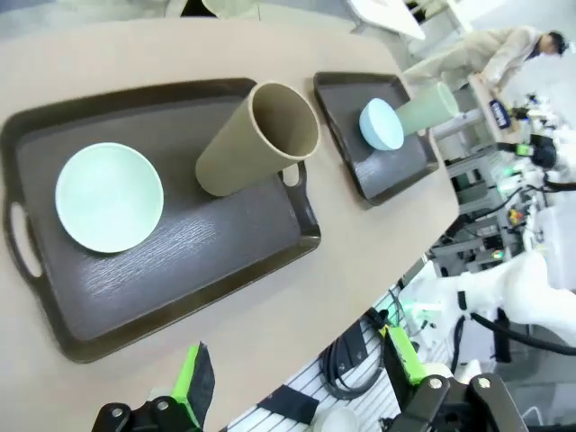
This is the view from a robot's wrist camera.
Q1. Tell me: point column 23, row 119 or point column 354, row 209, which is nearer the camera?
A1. Point column 23, row 119 is in front.

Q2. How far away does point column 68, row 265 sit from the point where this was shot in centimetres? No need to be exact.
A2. It's about 30 cm away.

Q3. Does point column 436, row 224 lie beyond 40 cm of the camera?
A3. Yes

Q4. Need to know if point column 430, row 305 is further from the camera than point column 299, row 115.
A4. Yes

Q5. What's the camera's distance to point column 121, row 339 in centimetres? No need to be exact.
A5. Roughly 32 cm from the viewpoint.

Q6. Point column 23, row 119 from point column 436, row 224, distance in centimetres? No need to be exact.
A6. Around 99 cm, point to point.

